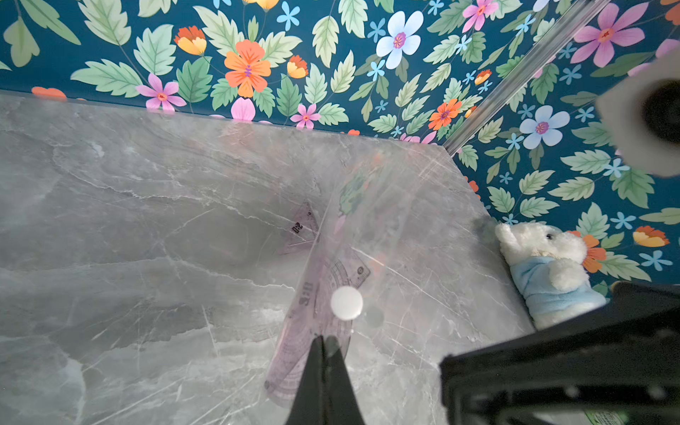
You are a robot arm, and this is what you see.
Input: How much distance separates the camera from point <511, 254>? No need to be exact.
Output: ~48cm
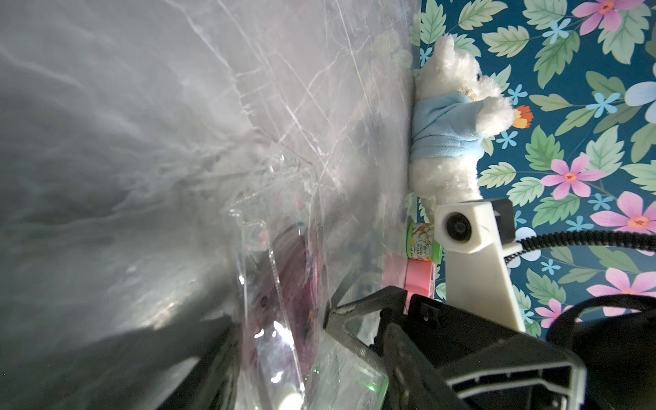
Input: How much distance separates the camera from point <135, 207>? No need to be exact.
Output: ~7cm
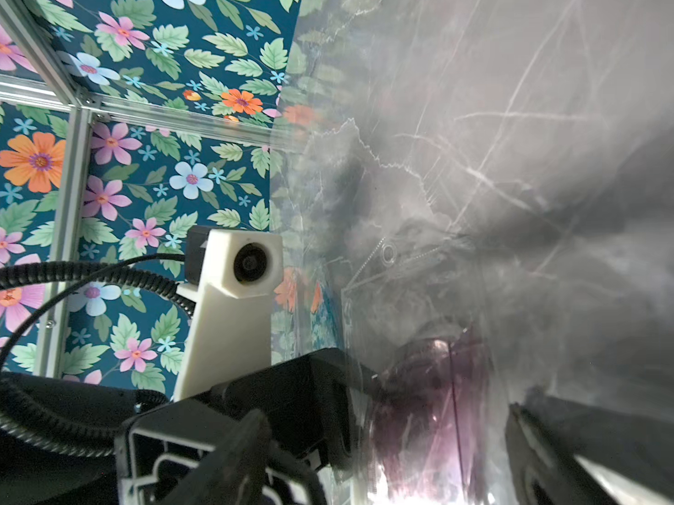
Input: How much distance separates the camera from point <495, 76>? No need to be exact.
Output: ~10cm
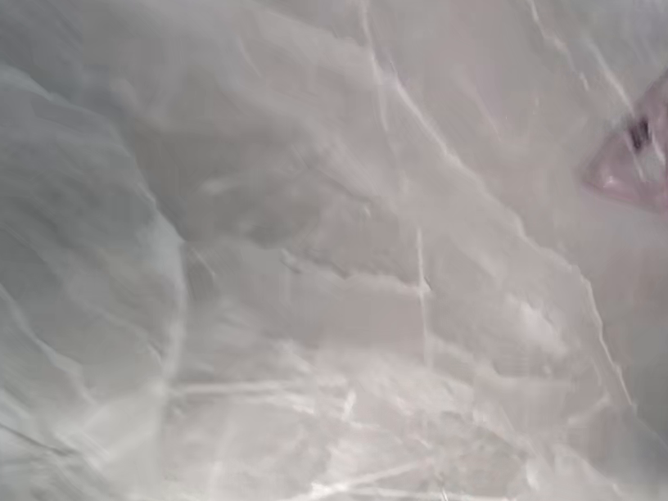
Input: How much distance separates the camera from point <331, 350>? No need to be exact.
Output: ~20cm
